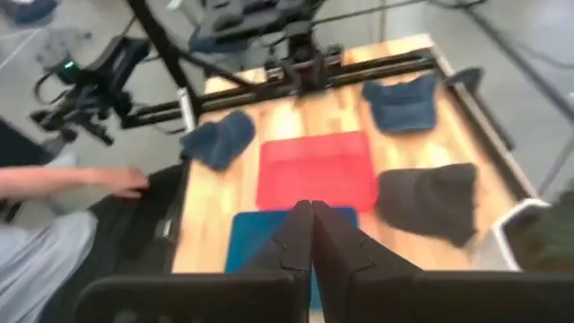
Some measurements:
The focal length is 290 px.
Side to side, the width of the dark grey hat at (425, 202) is about 189 mm.
Measured from the camera, the closer of the dark grey hat at (425, 202) and the blue denim hat at (401, 101) is the dark grey hat.
